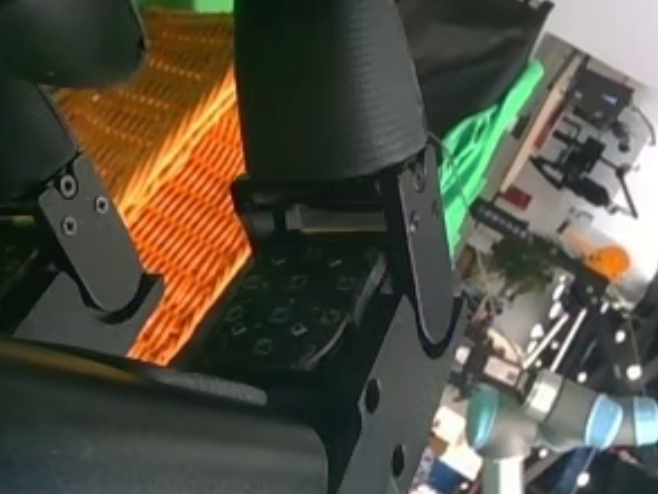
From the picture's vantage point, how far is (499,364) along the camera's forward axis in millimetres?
1302

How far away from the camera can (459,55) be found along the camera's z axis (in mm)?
1227

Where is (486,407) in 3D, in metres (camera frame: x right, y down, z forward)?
(0.280, 0.285, 1.545)

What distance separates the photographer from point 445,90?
1.207 metres

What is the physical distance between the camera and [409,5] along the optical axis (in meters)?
1.249

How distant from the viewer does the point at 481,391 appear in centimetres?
146.5

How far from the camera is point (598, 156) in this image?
5.777m

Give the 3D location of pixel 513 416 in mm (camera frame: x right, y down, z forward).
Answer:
(321, 295, 1515)

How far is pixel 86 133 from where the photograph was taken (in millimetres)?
419

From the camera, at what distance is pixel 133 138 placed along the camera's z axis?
1.327ft

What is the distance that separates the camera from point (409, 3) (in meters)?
1.251
